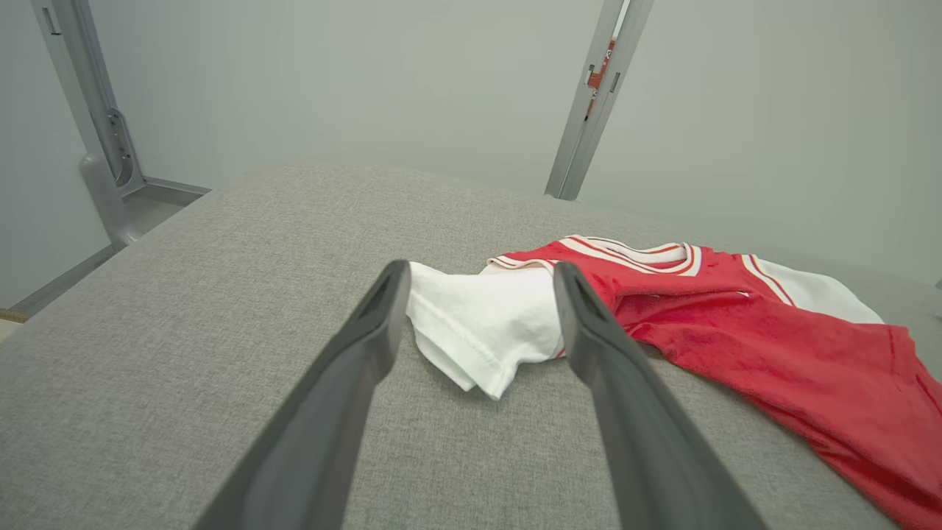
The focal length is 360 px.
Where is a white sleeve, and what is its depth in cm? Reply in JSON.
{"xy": [486, 321], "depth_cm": 20.5}
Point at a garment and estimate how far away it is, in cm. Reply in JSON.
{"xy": [760, 324], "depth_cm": 27.7}
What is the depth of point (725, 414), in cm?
22.7
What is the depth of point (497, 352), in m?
0.202
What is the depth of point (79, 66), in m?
0.687
